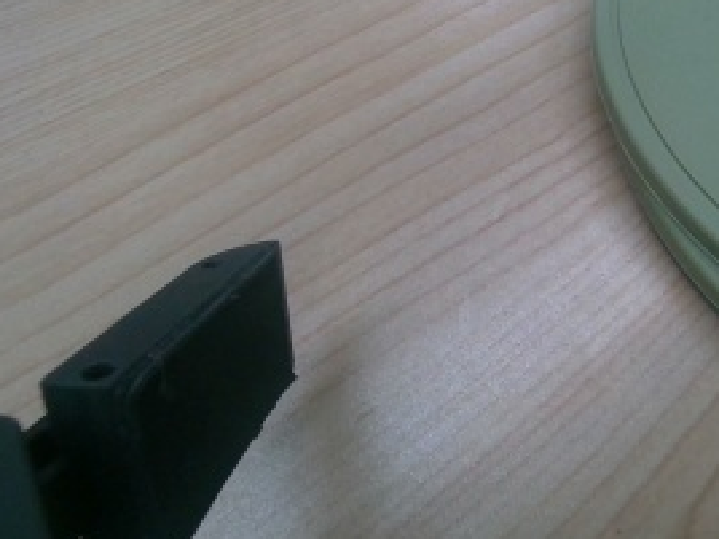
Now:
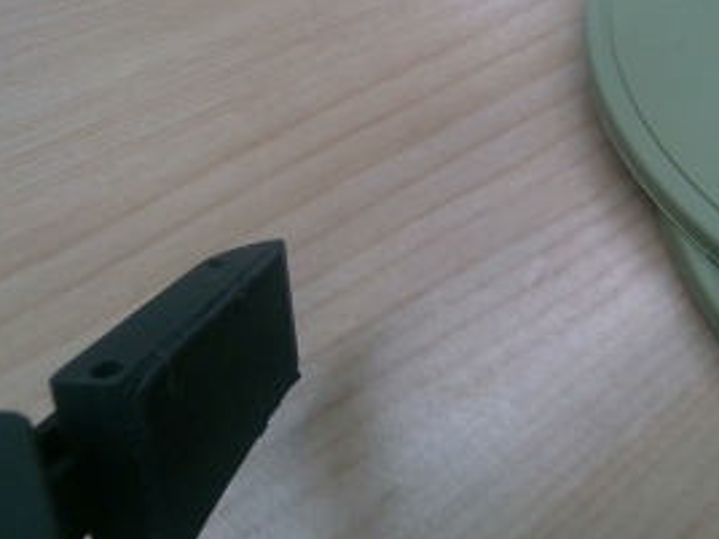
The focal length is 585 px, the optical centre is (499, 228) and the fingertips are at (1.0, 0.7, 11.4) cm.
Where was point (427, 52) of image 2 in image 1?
[393, 7]
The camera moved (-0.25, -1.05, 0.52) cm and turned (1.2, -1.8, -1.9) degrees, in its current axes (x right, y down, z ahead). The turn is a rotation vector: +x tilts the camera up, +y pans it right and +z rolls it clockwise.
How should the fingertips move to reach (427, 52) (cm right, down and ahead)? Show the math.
Same point in image 1: (393, 7)
Lens distortion: small
Without the rotation = (393, 7) rotated by (-1.2, 1.8, 1.9) degrees = (420, 19)
Shift in y = 19 - 52 = -33 px
Pixels from centre = 19 - 228 = -209 px
Depth = (focal length * move down - pixels from centre * move ahead) / shift = (585 * (-1.05) - (-209) * 0.52) / (-33) = (-614.25 - (-108.68)) / (-33) = -505.57 / (-33) = 15.3 cm
Right of the camera = (x - centre x) * depth / focal length = (427 - 499) * 15.3 / 585 = -1.9 cm
Down from the camera = (y - centre y) * depth / focal length = (52 - 228) * 15.3 / 585 = -4.6 cm
Offset = (right, down, depth) - fingertips = (-1.9, -4.6, 15.3) - (1.0, 0.7, 11.4) = (-2.9, -5.3, 3.9) cm
If I closed now, would that point be between the fingertips? no
